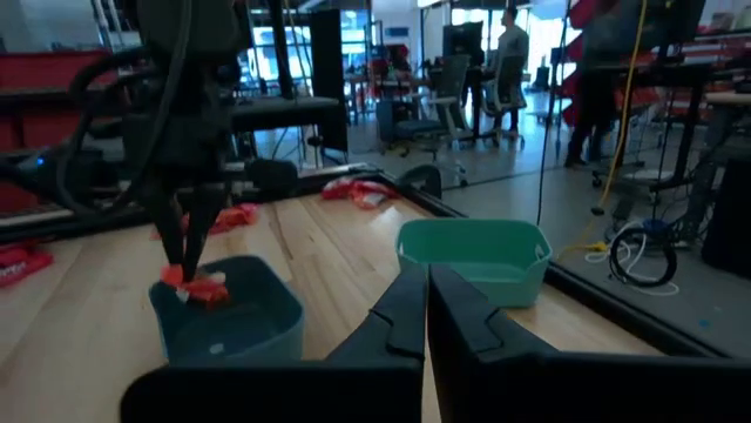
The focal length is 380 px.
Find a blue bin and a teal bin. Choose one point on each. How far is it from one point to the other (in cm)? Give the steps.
Blue bin: at (247, 333), depth ~ 36.7 cm
Teal bin: at (496, 252), depth ~ 45.5 cm
Gap across the image ~ 27.6 cm
Depth gap = 45.5 - 36.7 = 8.8 cm
Distance = sqrt(gap across the image**2 + depth gap**2) = sqrt(27.6**2 + 8.8**2) = 29.0 cm
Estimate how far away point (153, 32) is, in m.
0.24
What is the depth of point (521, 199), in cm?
293.1
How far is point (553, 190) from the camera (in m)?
3.22
